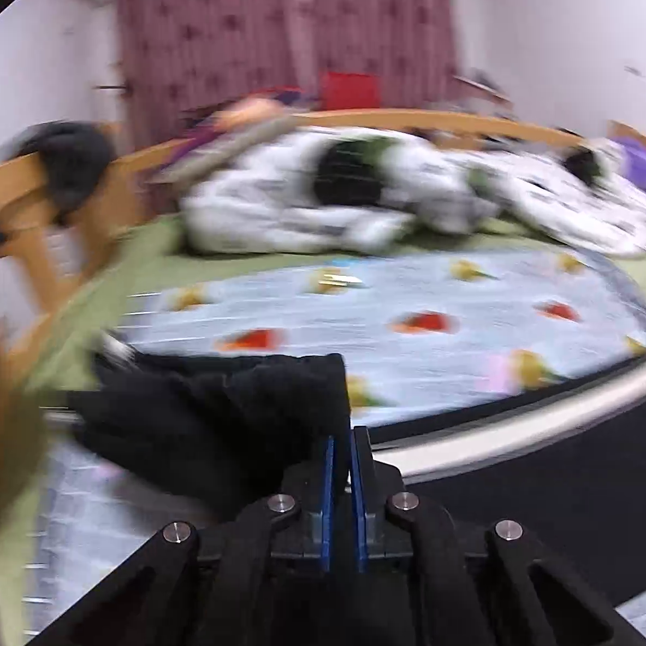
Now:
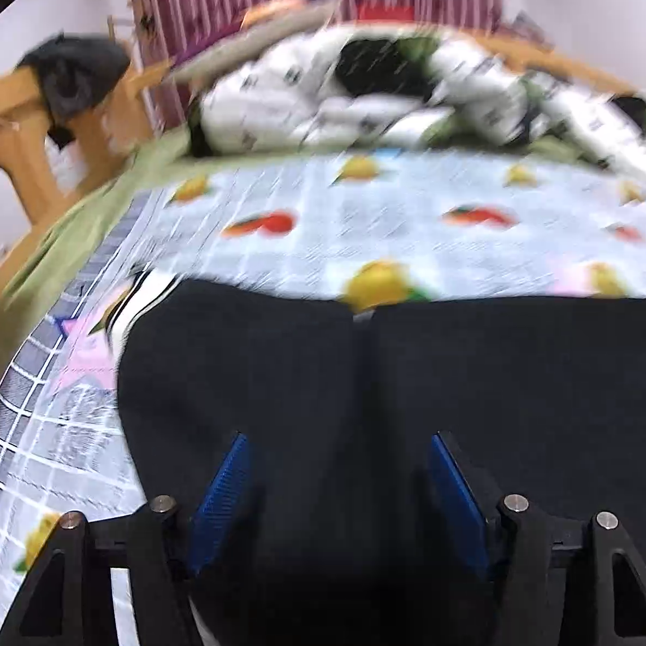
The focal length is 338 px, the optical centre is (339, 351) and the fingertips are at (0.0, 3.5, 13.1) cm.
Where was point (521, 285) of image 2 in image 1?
[456, 386]
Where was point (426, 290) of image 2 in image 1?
[382, 400]
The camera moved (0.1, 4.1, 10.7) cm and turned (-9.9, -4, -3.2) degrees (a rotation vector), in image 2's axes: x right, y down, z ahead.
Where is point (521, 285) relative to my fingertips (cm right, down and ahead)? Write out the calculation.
Match in image 1: (456, 386)
Lens distortion: too large to triangulate
Depth ≈ 26.3 cm
Right of the camera ≈ 16.1 cm
Down from the camera ≈ -5.8 cm
Offset = (right, down, depth) − fingertips = (16.1, -5.8, 26.3) − (0.0, 3.5, 13.1) = (16.1, -9.3, 13.2) cm
Between the fingers? no
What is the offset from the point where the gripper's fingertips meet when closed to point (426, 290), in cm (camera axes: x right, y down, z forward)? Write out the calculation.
Match in image 1: (382, 400)
Lens distortion: too large to triangulate
Depth ≈ 26.4 cm
Right of the camera ≈ 7.0 cm
Down from the camera ≈ -4.9 cm
Offset = (right, down, depth) − fingertips = (7.0, -4.9, 26.4) − (0.0, 3.5, 13.1) = (7.0, -8.4, 13.3) cm
Between the fingers? no
